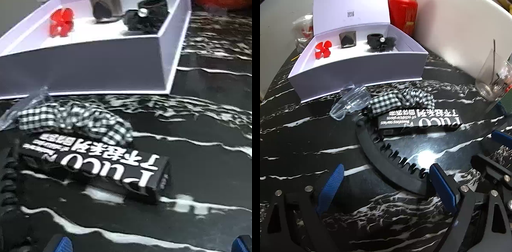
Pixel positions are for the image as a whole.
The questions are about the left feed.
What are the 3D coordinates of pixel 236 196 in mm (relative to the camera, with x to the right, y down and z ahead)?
(71, 43, 154)

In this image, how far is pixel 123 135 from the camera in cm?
18.8

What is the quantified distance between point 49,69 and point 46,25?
7.31 inches

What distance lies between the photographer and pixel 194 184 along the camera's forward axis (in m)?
0.168

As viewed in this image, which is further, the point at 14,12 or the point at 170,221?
the point at 14,12

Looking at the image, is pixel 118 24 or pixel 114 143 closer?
pixel 114 143

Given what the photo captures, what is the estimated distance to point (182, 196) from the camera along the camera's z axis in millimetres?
163

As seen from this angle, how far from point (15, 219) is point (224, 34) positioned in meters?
0.312

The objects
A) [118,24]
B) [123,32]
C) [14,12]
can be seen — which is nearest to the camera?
[123,32]

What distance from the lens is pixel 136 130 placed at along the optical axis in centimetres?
21.6

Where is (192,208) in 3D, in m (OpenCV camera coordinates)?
(0.041, 0.051, 0.155)

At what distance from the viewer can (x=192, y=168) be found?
177 mm

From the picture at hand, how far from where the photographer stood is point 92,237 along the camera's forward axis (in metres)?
0.155

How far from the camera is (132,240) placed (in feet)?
0.488

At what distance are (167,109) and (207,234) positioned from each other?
0.384 feet

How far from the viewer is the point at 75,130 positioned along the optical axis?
0.196 meters

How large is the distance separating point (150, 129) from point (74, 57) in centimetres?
9.9

